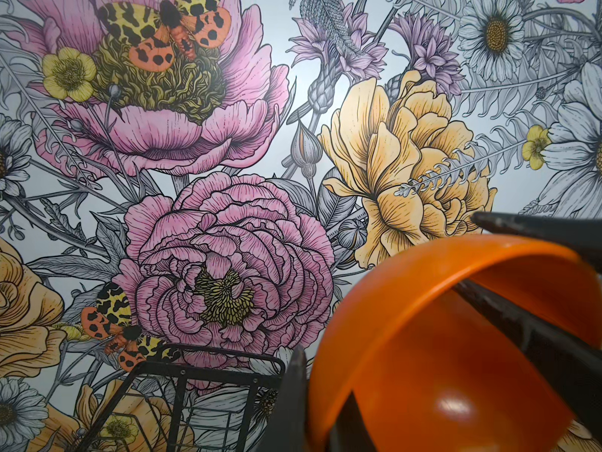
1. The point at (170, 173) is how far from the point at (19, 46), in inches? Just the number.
8.2
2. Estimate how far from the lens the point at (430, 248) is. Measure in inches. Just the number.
2.8
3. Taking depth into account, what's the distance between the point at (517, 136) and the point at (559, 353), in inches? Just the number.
19.5
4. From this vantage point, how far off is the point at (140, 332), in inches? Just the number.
16.6
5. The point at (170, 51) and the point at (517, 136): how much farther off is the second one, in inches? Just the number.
2.9
